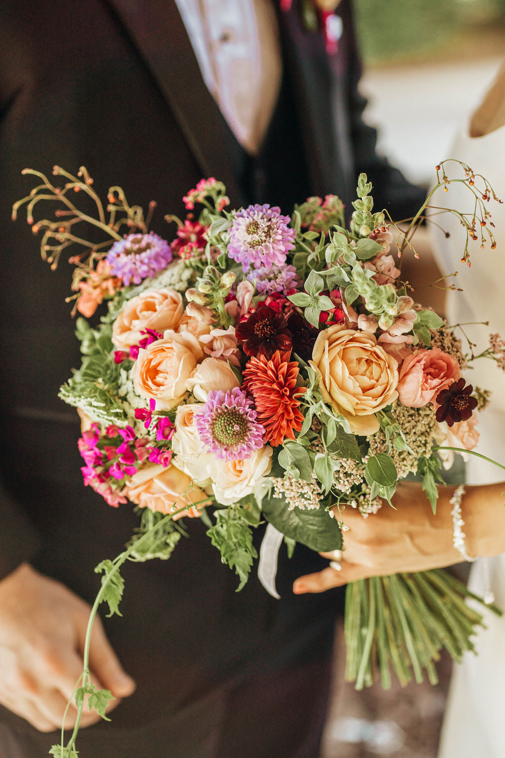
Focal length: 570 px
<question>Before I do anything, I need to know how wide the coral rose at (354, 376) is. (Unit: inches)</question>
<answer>Around 3.0 inches.</answer>
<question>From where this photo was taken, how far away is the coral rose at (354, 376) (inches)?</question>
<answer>Around 14.9 inches.</answer>
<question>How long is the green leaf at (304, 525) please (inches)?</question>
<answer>Around 2.7 inches.</answer>
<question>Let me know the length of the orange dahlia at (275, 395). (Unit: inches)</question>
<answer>Around 2.4 inches.</answer>
